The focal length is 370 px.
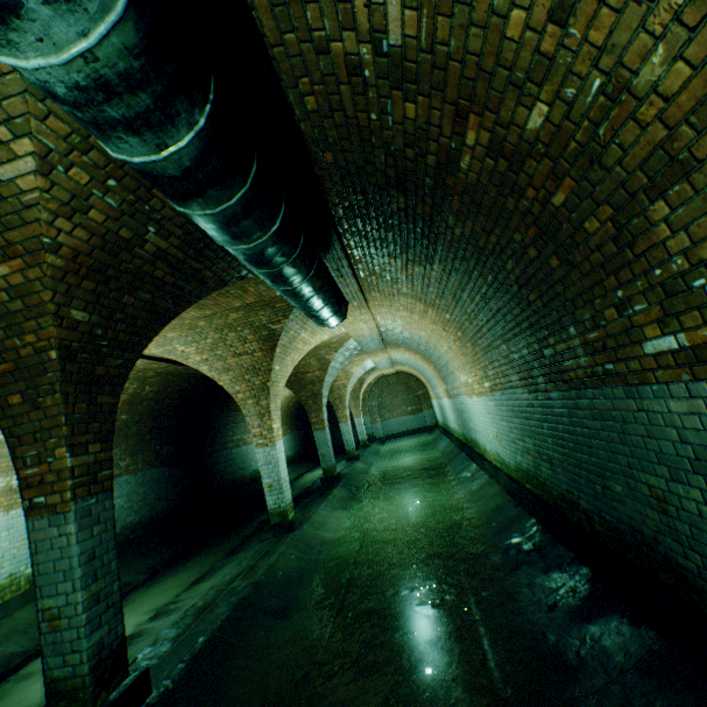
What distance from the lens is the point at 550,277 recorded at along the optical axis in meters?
3.14

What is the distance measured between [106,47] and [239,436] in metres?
17.4

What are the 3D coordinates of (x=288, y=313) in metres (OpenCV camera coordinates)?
(-1.25, -0.76, 7.11)

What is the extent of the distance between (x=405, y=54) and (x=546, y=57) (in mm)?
827

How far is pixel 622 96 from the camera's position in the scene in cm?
167

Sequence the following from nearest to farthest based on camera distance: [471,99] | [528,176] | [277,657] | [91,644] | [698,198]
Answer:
[698,198] < [471,99] < [528,176] < [91,644] < [277,657]

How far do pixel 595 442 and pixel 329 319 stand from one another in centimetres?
338

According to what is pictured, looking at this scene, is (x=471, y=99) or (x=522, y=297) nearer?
(x=471, y=99)

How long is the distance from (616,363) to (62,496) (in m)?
4.61

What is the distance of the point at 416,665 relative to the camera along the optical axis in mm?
3710

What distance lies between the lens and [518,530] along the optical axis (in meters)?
5.52

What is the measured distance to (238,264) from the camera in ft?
15.6

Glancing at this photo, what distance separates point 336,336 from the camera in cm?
1083

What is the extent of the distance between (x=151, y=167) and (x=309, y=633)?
5050 mm

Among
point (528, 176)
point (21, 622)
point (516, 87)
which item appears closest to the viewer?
point (516, 87)

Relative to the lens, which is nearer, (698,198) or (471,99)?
(698,198)

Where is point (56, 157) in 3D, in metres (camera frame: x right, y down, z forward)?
(-1.97, -1.30, 2.47)

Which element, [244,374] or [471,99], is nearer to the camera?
[471,99]

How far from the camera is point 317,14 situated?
2104mm

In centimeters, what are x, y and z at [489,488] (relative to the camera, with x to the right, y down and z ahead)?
(287, 285, 787)

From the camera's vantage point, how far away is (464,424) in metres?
12.0

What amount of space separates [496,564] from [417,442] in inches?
743

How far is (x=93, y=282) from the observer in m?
3.27
